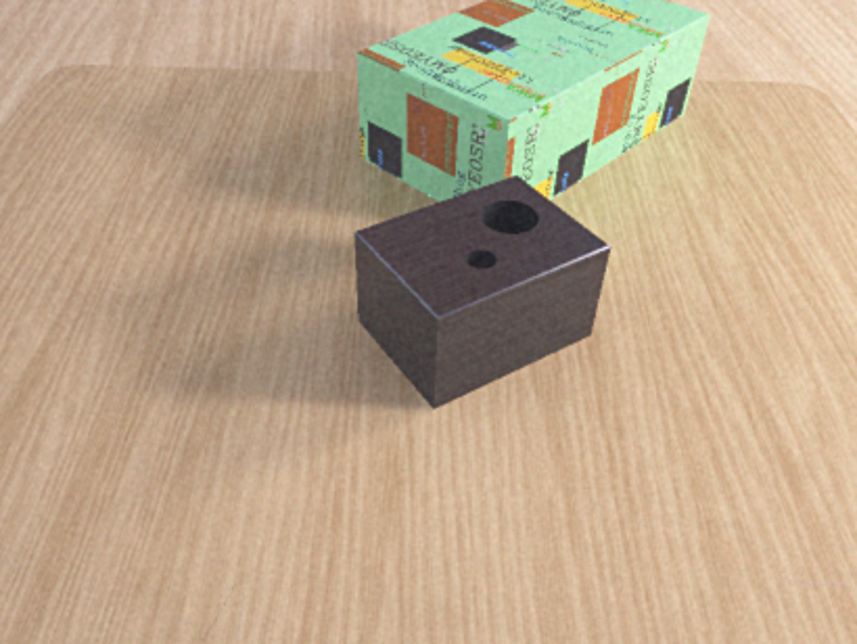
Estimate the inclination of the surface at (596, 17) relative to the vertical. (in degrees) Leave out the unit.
90
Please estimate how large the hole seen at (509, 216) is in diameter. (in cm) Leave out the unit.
1.8
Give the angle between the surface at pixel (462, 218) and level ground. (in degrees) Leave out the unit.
0
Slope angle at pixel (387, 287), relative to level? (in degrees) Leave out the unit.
90
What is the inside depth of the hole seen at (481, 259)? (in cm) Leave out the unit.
0.5
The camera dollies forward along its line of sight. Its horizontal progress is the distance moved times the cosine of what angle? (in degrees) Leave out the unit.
42
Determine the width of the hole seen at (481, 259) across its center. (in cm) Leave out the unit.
0.9
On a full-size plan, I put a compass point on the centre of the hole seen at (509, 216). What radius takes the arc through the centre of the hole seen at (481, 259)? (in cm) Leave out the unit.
2.4
